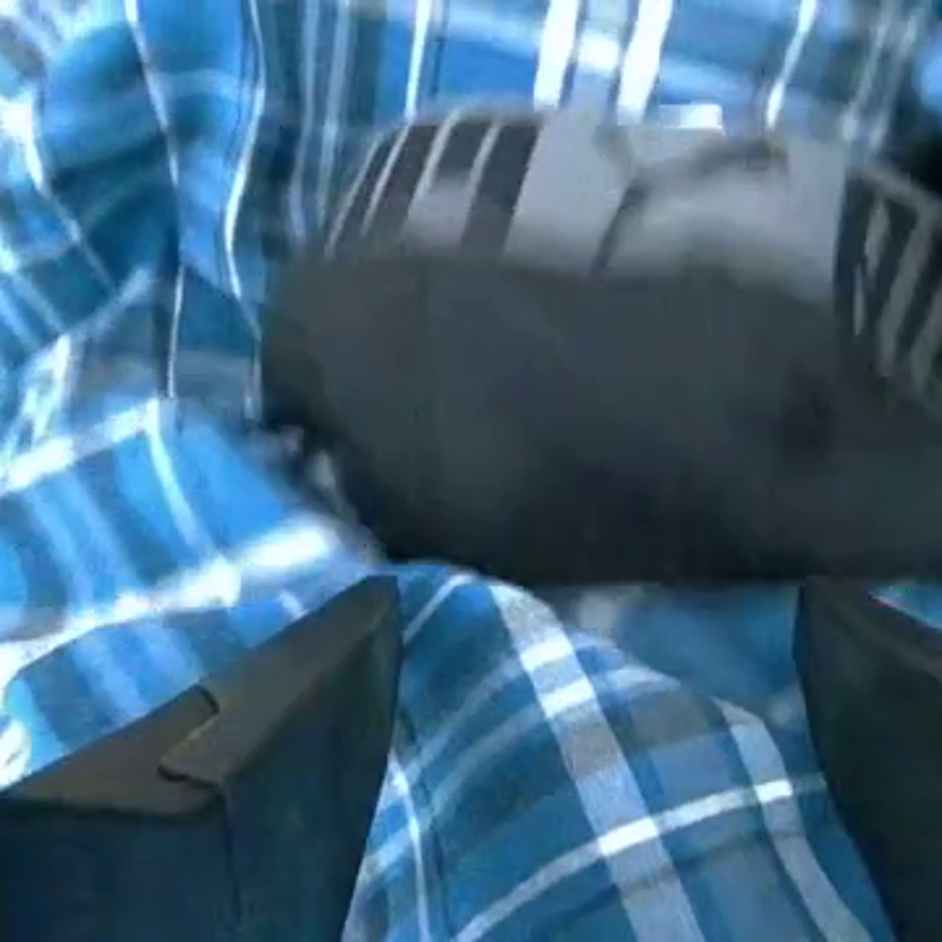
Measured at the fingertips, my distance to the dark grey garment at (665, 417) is 3 centimeters.
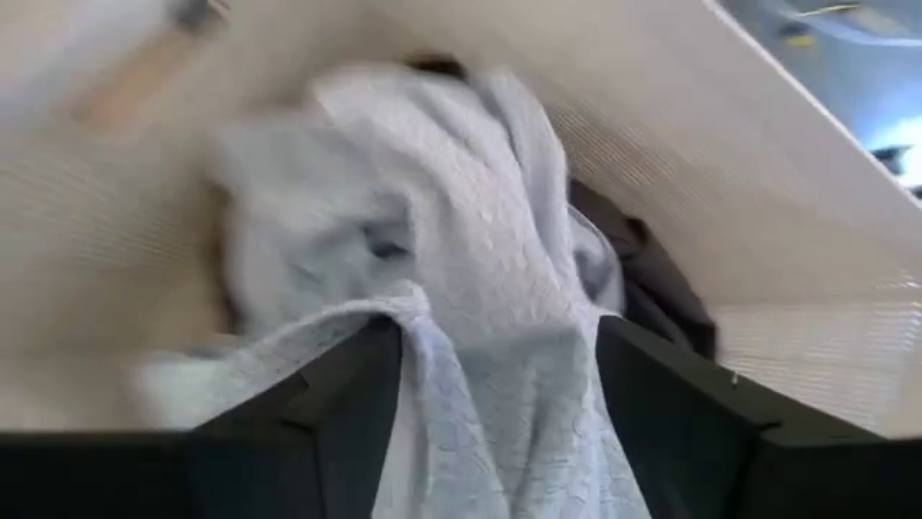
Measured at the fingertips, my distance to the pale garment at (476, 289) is 3 centimeters.
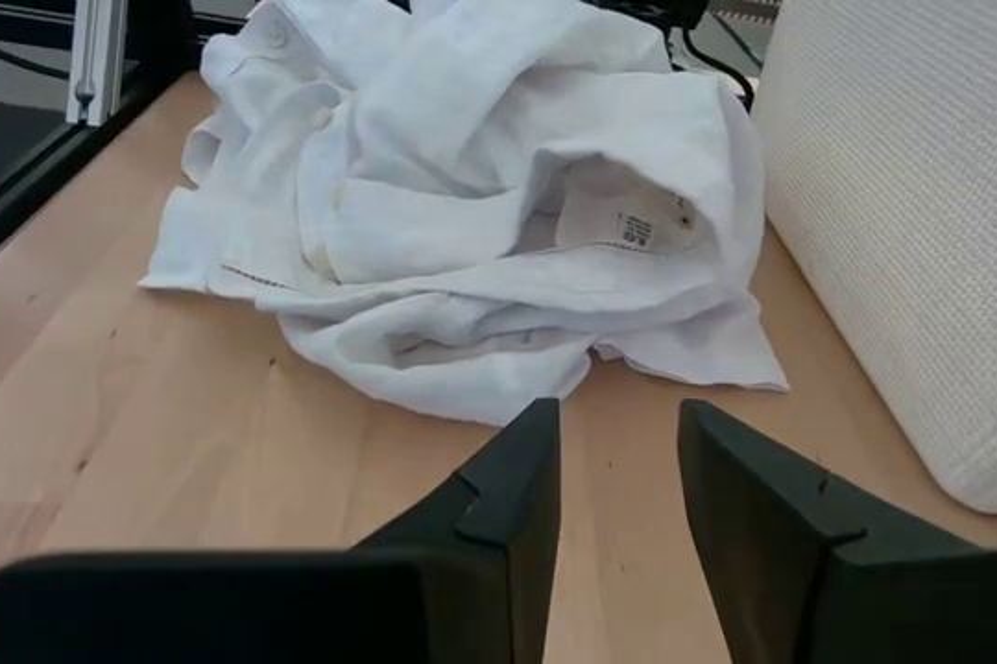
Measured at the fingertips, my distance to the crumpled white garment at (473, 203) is 21 centimeters.
